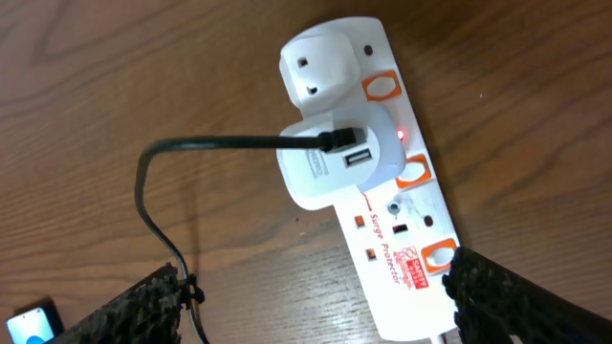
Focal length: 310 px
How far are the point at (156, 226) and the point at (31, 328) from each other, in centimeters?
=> 20.6 cm
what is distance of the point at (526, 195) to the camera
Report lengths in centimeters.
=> 19.6 cm
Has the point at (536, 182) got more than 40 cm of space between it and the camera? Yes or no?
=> no
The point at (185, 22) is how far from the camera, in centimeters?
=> 25.5 cm
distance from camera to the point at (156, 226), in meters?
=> 0.281 m
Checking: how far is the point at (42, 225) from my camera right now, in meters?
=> 0.325 m
